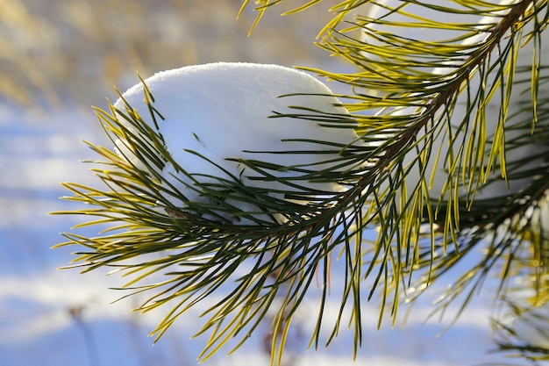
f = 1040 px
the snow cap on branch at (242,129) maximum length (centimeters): 12.0
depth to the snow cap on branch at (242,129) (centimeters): 51.7
